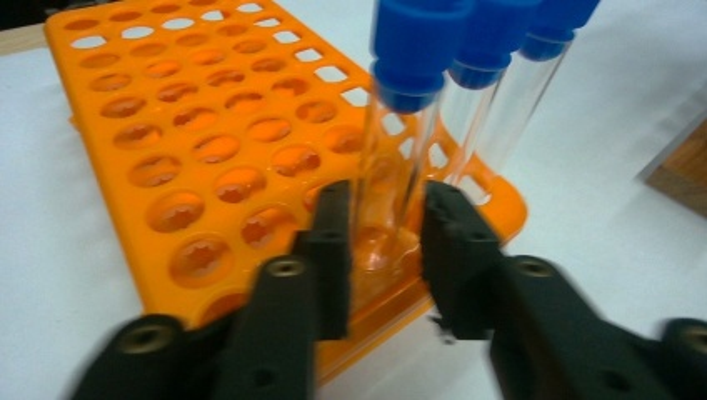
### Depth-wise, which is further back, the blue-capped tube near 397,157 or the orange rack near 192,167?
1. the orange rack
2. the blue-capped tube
1.

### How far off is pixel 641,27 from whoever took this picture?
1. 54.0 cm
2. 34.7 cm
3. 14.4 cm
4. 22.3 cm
2.

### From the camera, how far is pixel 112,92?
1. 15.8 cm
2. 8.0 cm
1.

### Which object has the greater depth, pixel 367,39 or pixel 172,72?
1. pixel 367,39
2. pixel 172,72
1.

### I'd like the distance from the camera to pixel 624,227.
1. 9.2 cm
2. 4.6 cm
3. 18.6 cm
3.

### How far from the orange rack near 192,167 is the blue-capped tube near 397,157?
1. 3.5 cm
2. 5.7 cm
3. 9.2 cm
3.

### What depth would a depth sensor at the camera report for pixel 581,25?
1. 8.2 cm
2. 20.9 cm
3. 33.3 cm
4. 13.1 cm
1.

